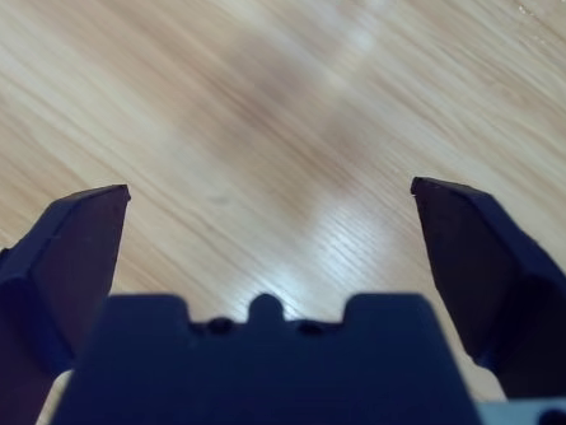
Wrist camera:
The desk at (230, 74) and the surface at (509, 300): which of them is farther from the lens? Format: JSON

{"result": "desk at (230, 74)"}

How far does the camera sit from the surface at (422, 158) in cm? Format: JSON

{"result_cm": 24.0}

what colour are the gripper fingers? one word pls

Black

At what distance from the camera does the surface at (28, 96) appear in cm? Format: JSON

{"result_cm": 24.5}

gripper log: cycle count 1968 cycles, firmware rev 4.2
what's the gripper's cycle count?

1968 cycles

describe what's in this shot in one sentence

A dark two-fingered gripper is open over a light wood-grain surface, with nothing between its fingers.

I want to know how far the surface at (271, 13) is from the camera. (in cm) Format: JSON

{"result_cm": 23.3}

